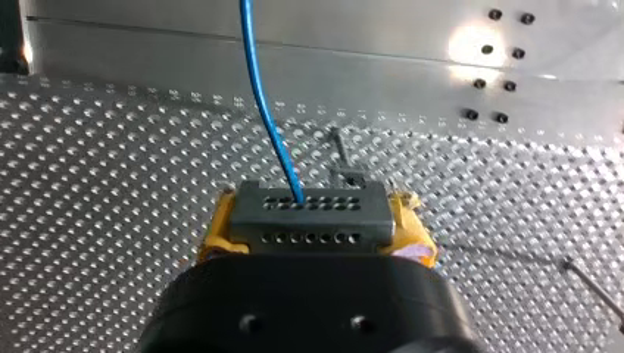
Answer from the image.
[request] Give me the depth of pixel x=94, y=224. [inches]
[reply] 19.5 inches
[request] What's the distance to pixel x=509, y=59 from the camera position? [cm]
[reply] 43.0 centimeters
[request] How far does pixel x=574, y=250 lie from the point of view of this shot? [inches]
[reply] 20.0 inches
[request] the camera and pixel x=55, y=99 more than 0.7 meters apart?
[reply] No
